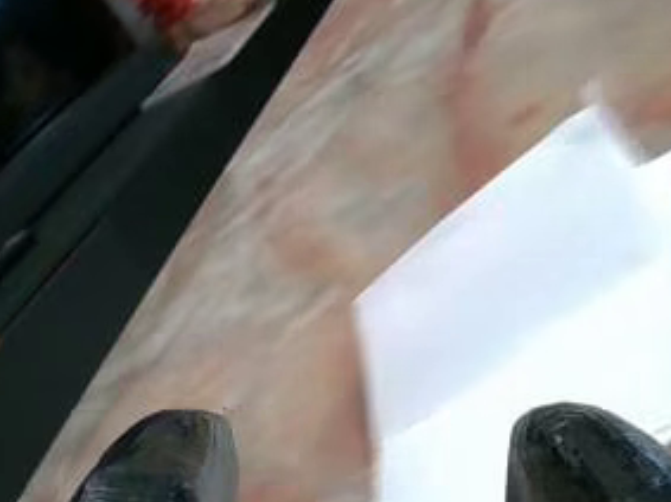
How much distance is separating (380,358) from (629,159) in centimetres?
8.9

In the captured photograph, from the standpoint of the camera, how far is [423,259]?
0.297 meters

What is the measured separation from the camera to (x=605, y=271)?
227mm

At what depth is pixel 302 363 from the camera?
0.344 m

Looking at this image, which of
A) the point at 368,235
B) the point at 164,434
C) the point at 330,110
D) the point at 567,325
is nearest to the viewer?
the point at 164,434

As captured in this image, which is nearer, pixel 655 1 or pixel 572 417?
pixel 572 417

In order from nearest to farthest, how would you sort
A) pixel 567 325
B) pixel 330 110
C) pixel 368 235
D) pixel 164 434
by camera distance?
pixel 164 434 < pixel 567 325 < pixel 368 235 < pixel 330 110

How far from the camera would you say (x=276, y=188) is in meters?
0.523

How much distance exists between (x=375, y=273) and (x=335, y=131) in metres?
0.186

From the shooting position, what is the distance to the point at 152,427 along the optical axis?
86 millimetres

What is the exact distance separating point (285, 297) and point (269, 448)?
113 mm

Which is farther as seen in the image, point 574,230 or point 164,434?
point 574,230

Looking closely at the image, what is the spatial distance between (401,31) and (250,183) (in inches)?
6.55

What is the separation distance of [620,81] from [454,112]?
0.094 m

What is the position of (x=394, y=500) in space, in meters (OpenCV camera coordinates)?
(0.015, 0.061, 0.231)

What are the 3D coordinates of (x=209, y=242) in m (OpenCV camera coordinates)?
(-0.065, -0.004, 0.502)

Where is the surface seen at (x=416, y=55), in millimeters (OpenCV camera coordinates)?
(47, -113, 583)

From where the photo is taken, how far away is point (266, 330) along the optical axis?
387 millimetres

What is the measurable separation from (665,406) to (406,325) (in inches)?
4.29

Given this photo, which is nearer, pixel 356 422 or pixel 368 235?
pixel 356 422

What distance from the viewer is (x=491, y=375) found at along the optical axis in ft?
0.776

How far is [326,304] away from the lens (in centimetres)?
37.8

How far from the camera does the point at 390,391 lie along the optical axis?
0.270 meters
